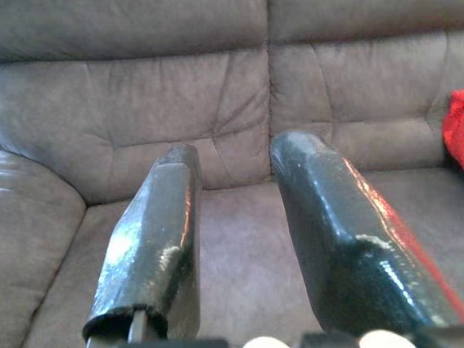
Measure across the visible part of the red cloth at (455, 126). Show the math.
Physical span ≈ 16.6 cm
Opposite edges: (455, 91), (455, 159)
Span in pixels = 159 - 91 = 68 px
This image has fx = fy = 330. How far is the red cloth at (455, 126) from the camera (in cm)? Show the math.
Depth = focal length · physical span / span in pixels = 330 · 16.6 / 68 = 80.6 cm
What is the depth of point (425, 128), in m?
0.81
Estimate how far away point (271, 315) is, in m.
0.45
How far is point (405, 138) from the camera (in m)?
0.80
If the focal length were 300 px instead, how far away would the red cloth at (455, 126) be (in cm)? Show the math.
Depth = focal length · physical span / span in pixels = 300 · 16.6 / 68 = 73.2 cm
